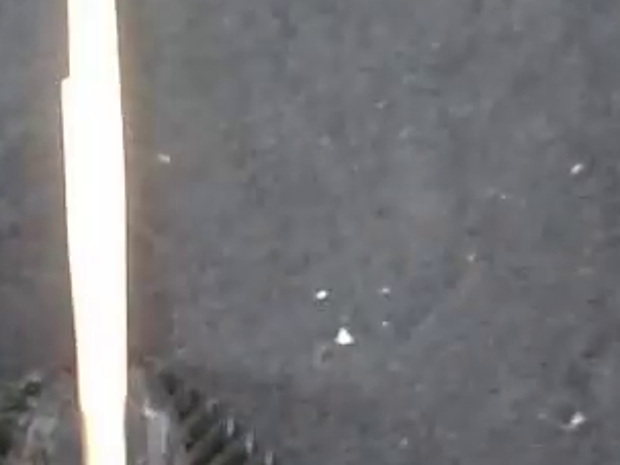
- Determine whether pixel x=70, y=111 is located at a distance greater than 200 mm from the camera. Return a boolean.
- False
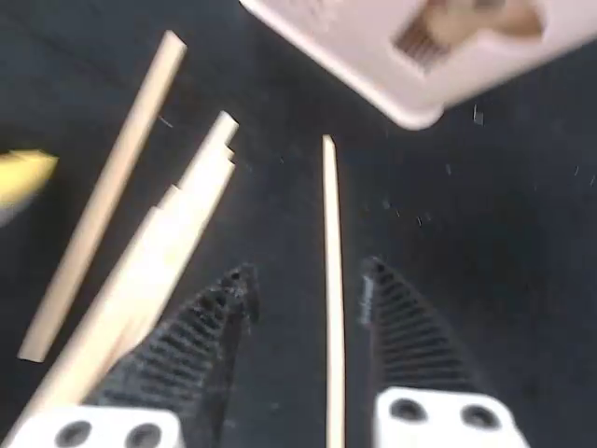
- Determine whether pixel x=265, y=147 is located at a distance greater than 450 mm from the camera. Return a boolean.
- False
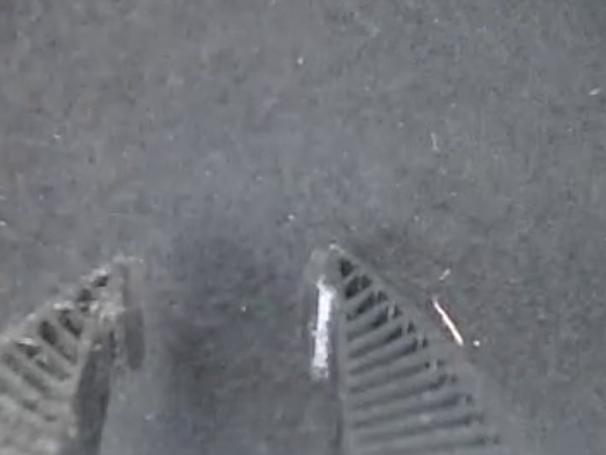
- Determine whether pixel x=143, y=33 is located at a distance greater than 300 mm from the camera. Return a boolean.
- False
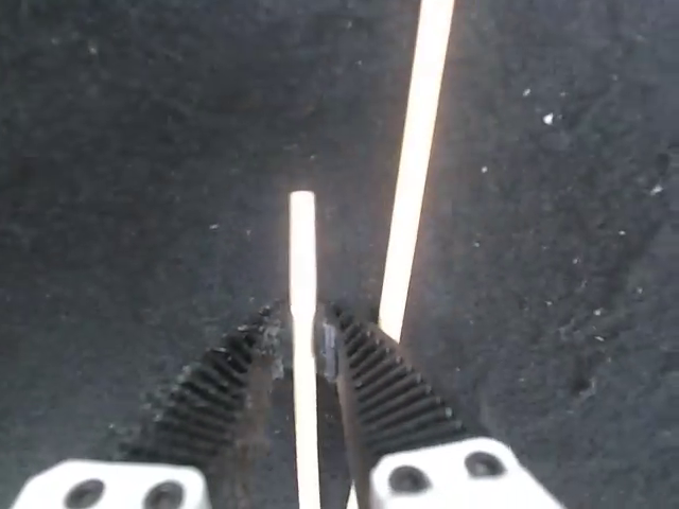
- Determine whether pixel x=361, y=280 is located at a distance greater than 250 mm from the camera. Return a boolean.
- False
